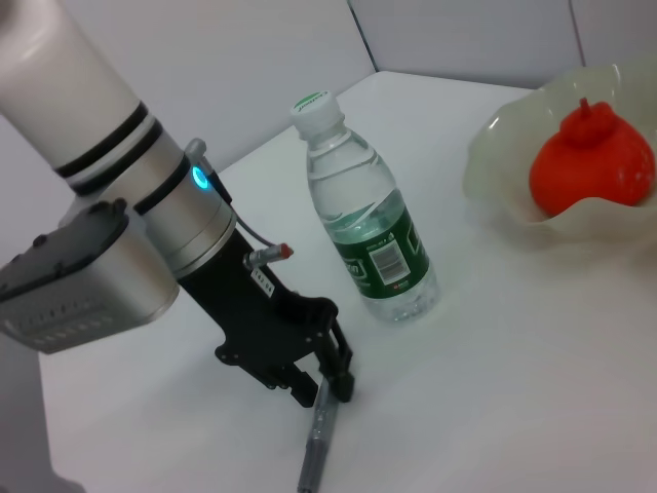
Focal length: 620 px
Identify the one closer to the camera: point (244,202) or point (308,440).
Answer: point (308,440)
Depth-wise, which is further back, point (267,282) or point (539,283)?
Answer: point (539,283)
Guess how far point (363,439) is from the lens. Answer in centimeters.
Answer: about 40.1 cm
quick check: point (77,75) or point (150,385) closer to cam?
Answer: point (77,75)
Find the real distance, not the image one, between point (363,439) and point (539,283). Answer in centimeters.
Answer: about 16.6 cm
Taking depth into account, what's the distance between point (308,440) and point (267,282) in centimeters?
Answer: about 11.0 cm
